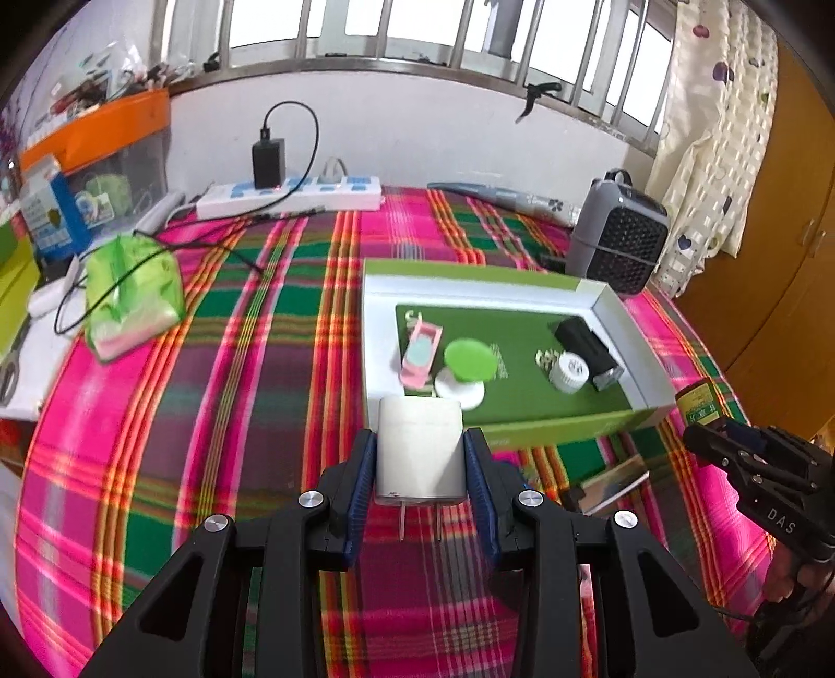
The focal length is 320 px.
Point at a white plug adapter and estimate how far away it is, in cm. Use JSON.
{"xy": [419, 450], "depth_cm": 11.1}
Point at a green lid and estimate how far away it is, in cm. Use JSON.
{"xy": [469, 359], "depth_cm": 18.8}
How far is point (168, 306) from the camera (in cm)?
19.6
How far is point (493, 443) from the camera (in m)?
0.169
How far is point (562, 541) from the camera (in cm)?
5.9
